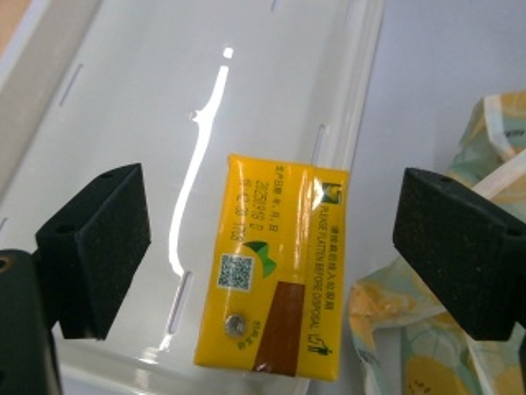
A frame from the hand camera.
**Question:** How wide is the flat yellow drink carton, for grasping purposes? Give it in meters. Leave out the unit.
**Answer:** 0.037

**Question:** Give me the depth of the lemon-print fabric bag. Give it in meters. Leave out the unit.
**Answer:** 0.156

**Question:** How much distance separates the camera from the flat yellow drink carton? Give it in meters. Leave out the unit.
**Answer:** 0.102

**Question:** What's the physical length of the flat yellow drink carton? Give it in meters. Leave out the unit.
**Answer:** 0.061

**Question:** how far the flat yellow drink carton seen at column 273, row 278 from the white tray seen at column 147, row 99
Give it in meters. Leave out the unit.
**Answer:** 0.184

